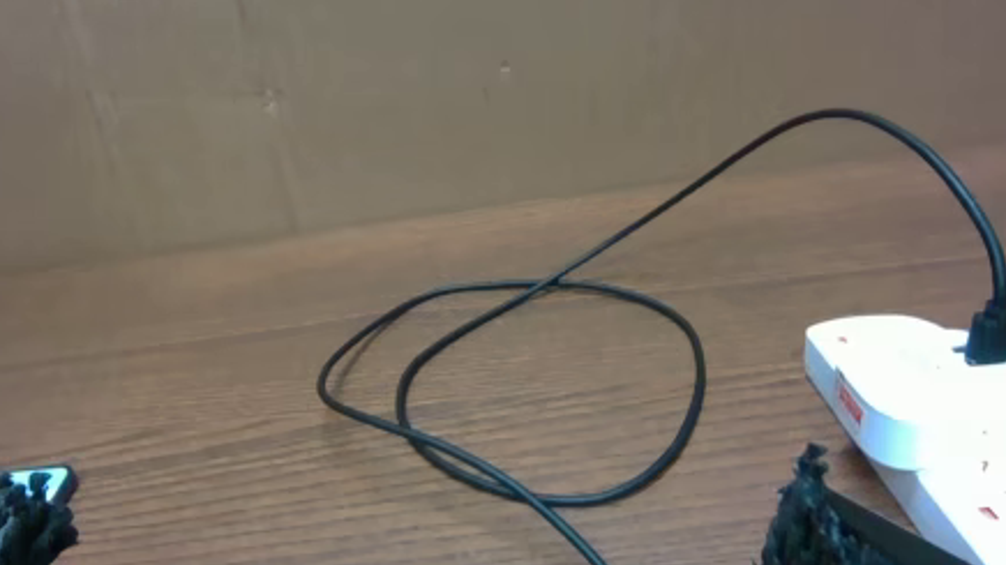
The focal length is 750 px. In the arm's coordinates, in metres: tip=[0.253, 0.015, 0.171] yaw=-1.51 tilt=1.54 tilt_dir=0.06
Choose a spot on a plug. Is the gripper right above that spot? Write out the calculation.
Plug: at (995, 324)
Spot straight below the gripper: below the image
Offset right in the image ≈ 0.197 m
Offset up in the image ≈ 0.160 m
Image right, in the arm's axes = (cos(yaw), sin(yaw)) = (cos(-1.51), sin(-1.51)) = (0.061, -0.998)
Image up, in the arm's axes = (-sin(yaw), cos(yaw)) = (0.998, 0.061)
Move = offset right × image right + offset up × image up = 0.197 × (0.061, -0.998) + 0.160 × (0.998, 0.061) = (0.172, -0.187) m
Target = tip + move = (0.253, 0.015) + (0.172, -0.187) = (0.425, -0.172) m
Length of the move = √(0.172² + (-0.187)²) = 0.254 m
Lined up (within 0.02 m)? 0.254 ≥ 0.02, so no
